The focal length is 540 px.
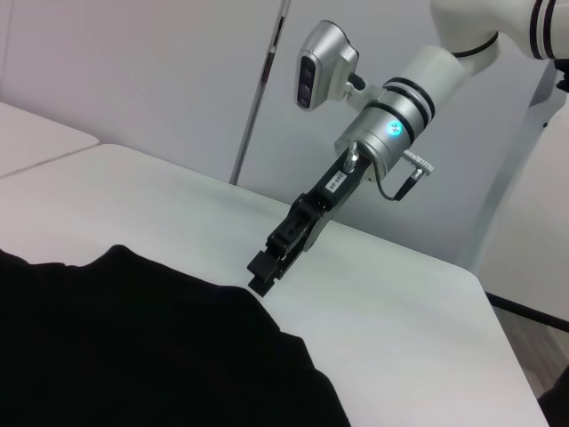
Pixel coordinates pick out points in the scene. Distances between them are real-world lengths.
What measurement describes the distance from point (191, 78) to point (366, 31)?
252 mm

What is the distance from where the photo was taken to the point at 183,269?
0.52 meters

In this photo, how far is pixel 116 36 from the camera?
76.9 centimetres

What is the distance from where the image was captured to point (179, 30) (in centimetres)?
75.4

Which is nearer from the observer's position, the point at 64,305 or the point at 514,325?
the point at 64,305

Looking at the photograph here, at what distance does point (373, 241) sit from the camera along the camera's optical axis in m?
0.77

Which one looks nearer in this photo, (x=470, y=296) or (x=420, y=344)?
(x=420, y=344)

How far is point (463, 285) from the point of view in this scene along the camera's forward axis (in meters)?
0.72

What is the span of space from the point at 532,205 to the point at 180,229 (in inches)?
74.58

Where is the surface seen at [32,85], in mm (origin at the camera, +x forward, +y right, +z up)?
(812, -365, 194)

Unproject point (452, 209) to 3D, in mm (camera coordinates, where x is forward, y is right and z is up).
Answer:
(795, 255, 10)

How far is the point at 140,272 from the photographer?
0.47 metres

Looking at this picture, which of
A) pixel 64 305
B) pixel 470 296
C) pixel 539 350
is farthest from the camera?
pixel 539 350

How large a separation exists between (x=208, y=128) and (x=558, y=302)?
200.4 centimetres

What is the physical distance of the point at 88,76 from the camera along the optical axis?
2.605 feet

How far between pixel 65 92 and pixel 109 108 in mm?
70

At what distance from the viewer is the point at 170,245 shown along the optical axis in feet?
1.82

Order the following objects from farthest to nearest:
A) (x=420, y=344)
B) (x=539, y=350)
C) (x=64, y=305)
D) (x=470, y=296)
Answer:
1. (x=539, y=350)
2. (x=470, y=296)
3. (x=420, y=344)
4. (x=64, y=305)

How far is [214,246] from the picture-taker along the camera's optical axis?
0.59 meters

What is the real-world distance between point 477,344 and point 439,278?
15.6 centimetres

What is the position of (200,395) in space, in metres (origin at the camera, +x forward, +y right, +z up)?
(0.356, -0.051, -0.117)

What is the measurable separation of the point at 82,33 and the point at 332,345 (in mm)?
577
